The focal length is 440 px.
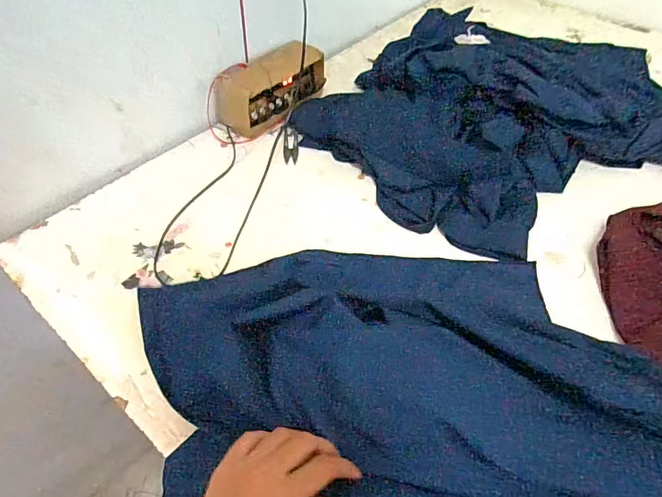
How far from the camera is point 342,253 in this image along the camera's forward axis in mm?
548

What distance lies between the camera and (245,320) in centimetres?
42.3

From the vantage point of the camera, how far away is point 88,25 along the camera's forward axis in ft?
1.65

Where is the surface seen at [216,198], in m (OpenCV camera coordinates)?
(-0.159, -0.069, 0.596)

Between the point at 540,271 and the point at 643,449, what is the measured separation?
0.22 meters

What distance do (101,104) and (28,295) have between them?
25.5 centimetres

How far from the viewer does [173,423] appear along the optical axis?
1.344ft

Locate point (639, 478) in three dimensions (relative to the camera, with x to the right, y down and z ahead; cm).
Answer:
(23.4, 17.5, 34.7)

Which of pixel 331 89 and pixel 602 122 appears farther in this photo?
pixel 331 89

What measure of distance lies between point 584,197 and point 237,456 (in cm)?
55.6

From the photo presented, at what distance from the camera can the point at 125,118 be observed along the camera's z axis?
583 millimetres

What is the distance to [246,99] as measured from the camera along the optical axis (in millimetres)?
627

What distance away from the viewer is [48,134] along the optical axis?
0.51 meters

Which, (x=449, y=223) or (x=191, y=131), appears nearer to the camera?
(x=449, y=223)

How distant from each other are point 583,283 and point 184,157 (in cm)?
55.8

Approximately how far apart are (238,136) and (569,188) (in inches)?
19.39

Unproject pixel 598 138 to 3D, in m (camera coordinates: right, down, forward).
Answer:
(0.387, -0.159, 0.657)

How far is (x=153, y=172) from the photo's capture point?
62.3 cm

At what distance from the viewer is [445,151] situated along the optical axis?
0.62 m

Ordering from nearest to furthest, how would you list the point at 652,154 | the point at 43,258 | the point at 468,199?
the point at 43,258 < the point at 468,199 < the point at 652,154

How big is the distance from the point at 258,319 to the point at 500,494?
252 millimetres

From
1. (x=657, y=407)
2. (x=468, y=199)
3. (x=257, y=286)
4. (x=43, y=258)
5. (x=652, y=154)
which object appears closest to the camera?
(x=657, y=407)

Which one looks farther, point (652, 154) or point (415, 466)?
point (652, 154)
